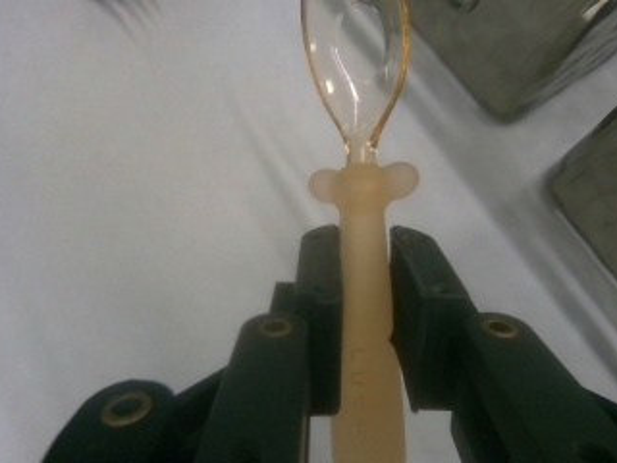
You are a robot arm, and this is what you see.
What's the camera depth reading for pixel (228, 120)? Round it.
18 cm
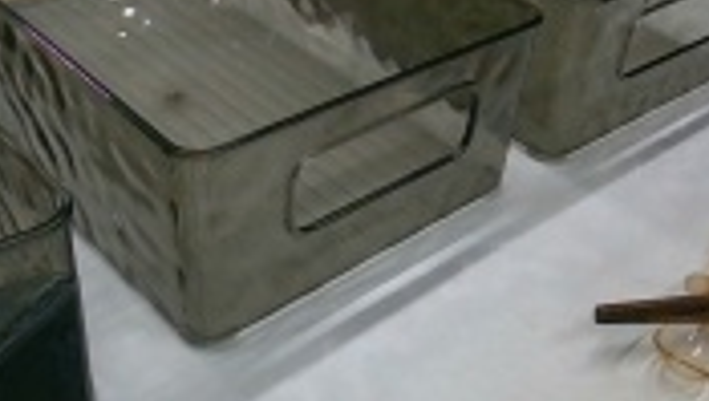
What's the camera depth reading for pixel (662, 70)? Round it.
40 cm
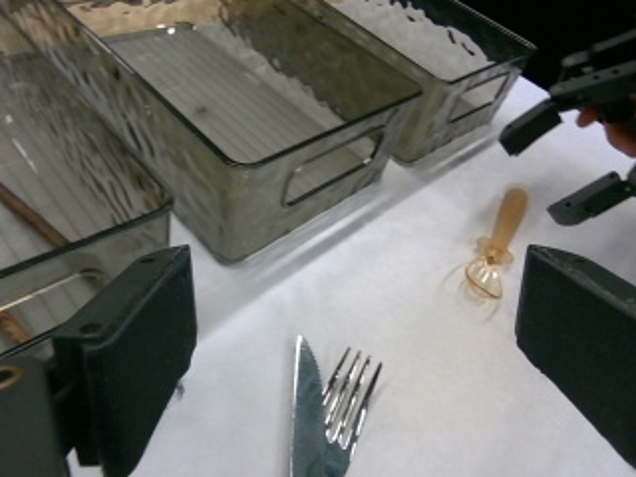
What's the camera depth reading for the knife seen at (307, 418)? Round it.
20 cm
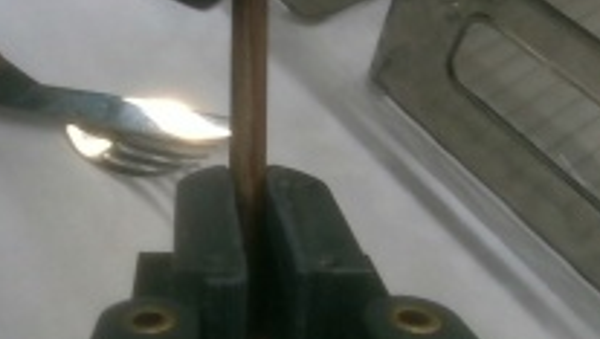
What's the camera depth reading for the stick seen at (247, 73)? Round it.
8 cm
